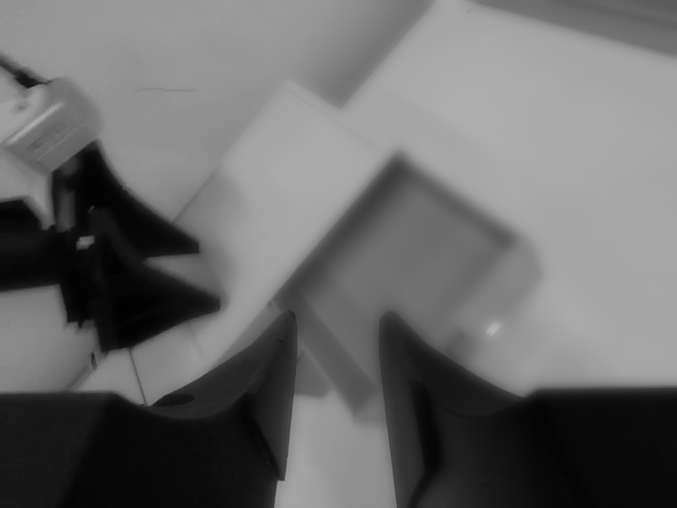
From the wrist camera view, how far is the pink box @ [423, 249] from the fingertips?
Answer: 0.208 meters
